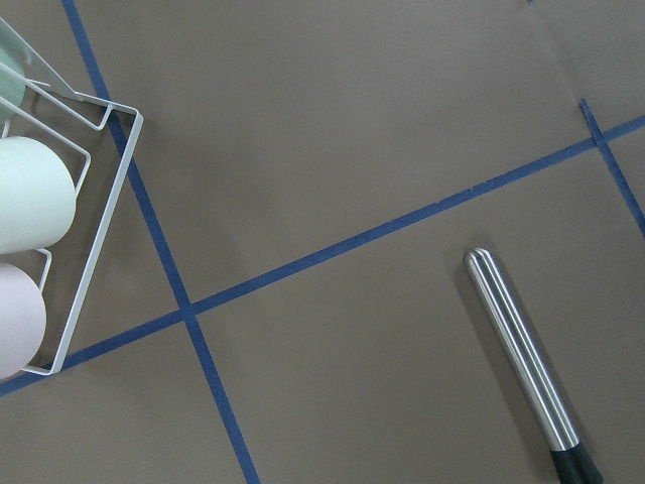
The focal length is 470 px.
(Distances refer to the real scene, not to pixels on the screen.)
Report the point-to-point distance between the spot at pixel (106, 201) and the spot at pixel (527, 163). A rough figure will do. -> ~15 inches
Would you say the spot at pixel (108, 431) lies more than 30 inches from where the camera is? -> no
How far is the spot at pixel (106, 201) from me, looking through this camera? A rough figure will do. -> ~16 inches
